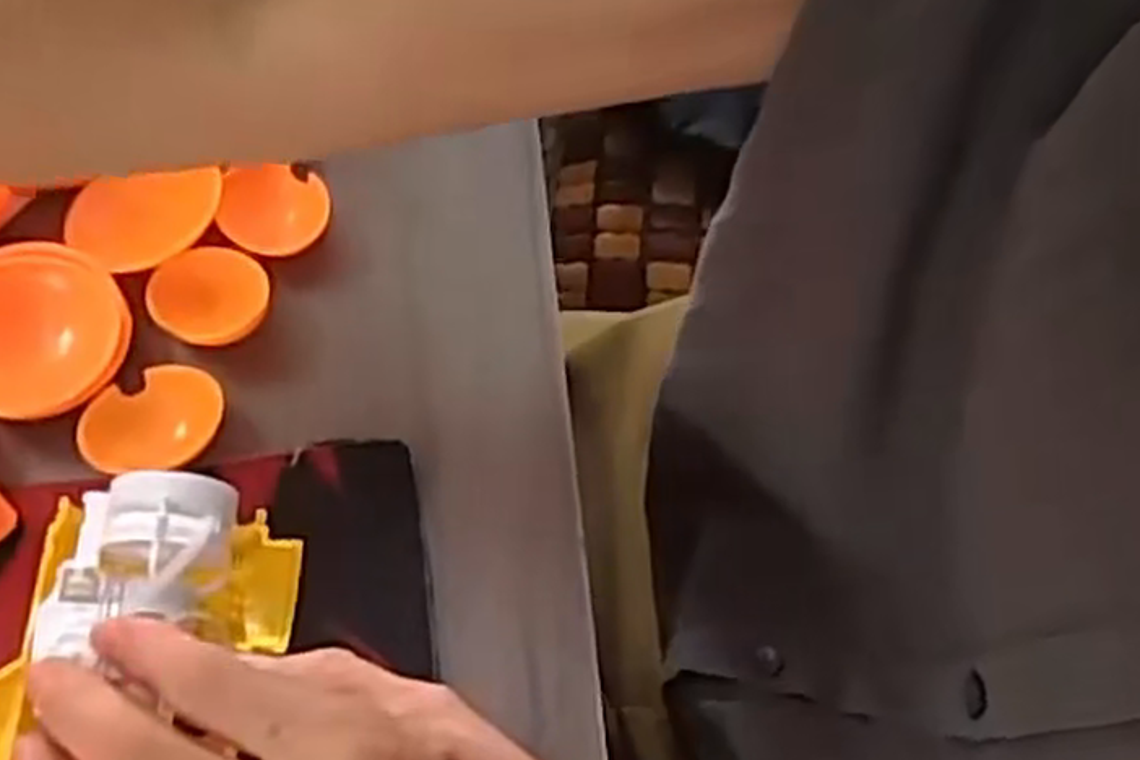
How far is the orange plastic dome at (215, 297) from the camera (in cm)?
39.7
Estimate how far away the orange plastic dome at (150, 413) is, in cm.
37.5
